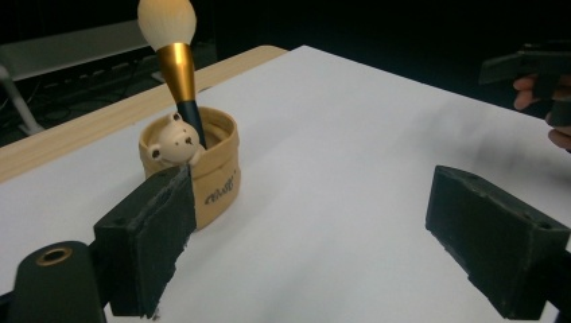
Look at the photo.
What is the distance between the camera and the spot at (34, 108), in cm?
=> From where the picture was taken, the spot at (34, 108) is about 155.9 cm away.
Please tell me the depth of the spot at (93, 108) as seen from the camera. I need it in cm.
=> The camera is separated from the spot at (93, 108) by 159.8 cm.
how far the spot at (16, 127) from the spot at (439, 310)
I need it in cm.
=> In the real scene, the spot at (16, 127) and the spot at (439, 310) are separated by 190.0 cm, point to point.
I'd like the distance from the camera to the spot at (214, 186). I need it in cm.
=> The photo places the spot at (214, 186) at a depth of 23.6 cm.
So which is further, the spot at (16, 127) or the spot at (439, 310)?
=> Out of the spot at (16, 127) and the spot at (439, 310), the one further from the camera is the spot at (16, 127).
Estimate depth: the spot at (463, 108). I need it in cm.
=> Measured from the camera, the spot at (463, 108) is 45.4 cm away.
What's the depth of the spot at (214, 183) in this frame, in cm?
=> The camera sees the spot at (214, 183) at a depth of 23.4 cm.
